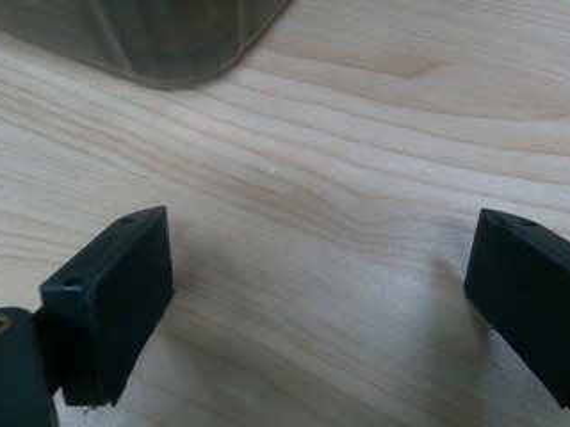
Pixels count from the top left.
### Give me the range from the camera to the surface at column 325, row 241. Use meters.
0.108

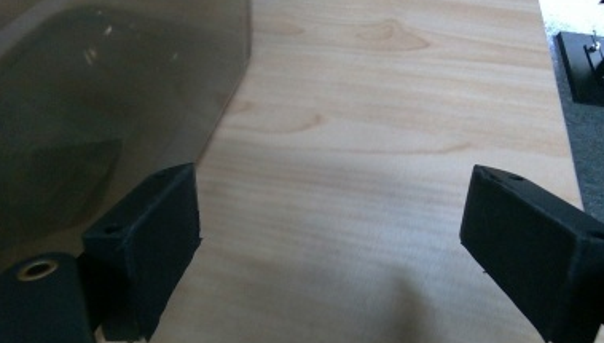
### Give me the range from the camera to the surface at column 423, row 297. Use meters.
0.117

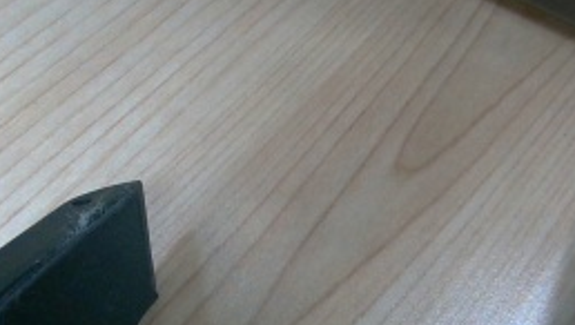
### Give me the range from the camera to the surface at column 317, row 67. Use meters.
0.120

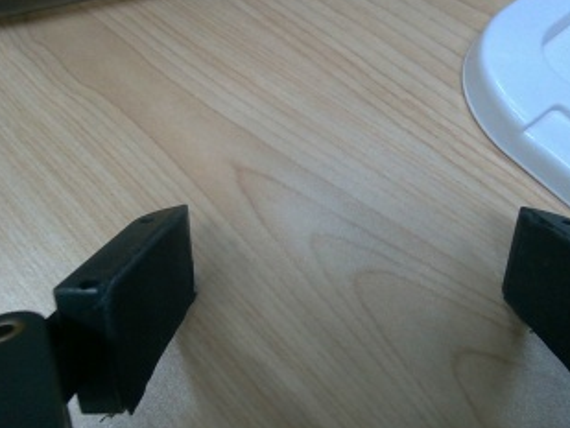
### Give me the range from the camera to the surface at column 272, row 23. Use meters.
0.149

